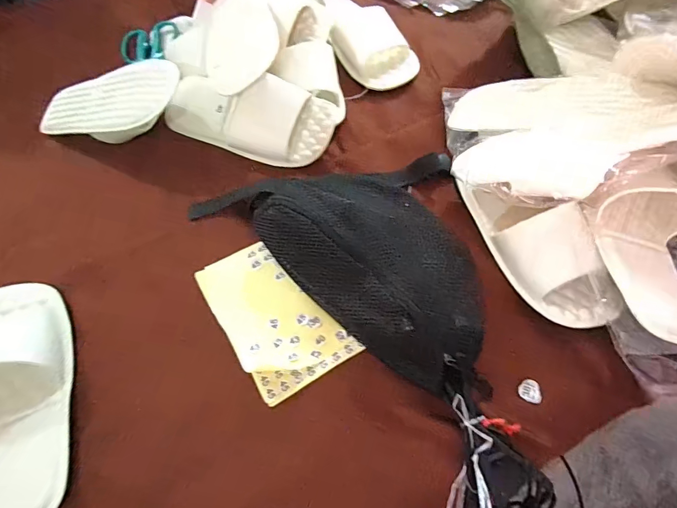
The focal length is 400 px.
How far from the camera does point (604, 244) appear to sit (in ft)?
1.25

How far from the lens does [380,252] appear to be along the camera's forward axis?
406 mm

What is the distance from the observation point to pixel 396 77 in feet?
1.84

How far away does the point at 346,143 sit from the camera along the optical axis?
1.739 ft

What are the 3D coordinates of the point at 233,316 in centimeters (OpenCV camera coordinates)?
(-10.7, 6.4, 41.9)

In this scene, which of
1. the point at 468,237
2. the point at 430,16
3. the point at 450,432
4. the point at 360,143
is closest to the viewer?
the point at 450,432

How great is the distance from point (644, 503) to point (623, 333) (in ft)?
3.12

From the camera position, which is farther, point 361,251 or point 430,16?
point 430,16

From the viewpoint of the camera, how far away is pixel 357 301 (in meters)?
0.40

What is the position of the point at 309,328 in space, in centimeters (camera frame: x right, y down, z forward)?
(-2.9, 7.7, 41.3)

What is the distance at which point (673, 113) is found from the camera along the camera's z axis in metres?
0.37

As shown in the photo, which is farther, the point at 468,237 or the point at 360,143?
the point at 360,143

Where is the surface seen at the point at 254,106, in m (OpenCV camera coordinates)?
(-0.099, -0.177, 0.486)

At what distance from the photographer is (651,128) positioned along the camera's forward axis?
0.39 meters

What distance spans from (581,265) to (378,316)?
8.15 inches

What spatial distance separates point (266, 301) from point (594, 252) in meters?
0.34

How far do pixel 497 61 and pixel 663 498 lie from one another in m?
1.10

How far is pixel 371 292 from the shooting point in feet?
1.31

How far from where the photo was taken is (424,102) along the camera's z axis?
571 mm

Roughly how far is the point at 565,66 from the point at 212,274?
52.0 centimetres

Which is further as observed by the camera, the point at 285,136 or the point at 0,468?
the point at 285,136

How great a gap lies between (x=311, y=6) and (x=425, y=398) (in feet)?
1.75

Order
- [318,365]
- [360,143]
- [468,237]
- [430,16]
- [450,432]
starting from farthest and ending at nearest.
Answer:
1. [430,16]
2. [360,143]
3. [468,237]
4. [318,365]
5. [450,432]
